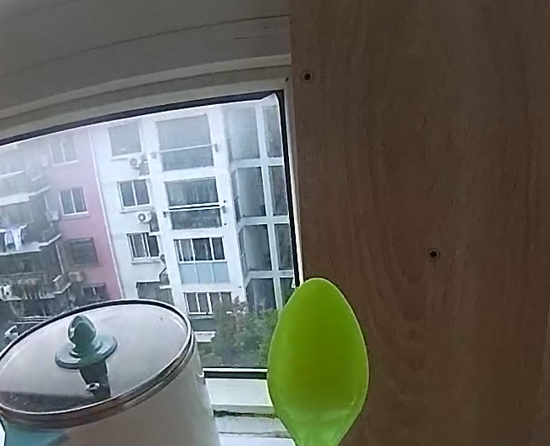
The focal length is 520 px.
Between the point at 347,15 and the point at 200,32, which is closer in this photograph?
the point at 347,15

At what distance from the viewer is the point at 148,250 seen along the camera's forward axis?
1.738 ft

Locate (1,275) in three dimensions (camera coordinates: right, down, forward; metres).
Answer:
(-0.335, 0.049, 0.574)

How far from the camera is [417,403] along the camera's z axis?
1.180 feet

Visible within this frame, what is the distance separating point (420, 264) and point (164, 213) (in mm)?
272

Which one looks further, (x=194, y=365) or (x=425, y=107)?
(x=194, y=365)

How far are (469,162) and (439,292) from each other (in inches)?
3.61

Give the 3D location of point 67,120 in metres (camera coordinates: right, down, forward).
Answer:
(-0.197, -0.106, 0.469)

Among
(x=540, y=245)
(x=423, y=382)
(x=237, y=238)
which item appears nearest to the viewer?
(x=540, y=245)

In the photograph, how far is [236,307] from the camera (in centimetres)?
53.1

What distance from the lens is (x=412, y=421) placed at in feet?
1.188

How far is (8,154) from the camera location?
523mm

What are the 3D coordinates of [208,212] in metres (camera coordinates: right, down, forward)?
(-0.065, -0.011, 0.505)

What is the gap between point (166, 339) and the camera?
14.92 inches

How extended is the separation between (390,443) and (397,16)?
0.314 m

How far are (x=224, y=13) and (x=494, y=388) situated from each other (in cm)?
34.2

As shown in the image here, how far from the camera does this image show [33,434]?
292 millimetres

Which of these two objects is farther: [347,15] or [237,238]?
[237,238]

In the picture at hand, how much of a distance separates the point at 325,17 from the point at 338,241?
6.13 inches

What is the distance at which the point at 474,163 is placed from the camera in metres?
0.326

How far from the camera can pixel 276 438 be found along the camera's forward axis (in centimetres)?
47.2

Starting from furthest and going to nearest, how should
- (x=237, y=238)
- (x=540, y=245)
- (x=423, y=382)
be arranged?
(x=237, y=238), (x=423, y=382), (x=540, y=245)

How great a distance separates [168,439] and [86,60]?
0.305 meters
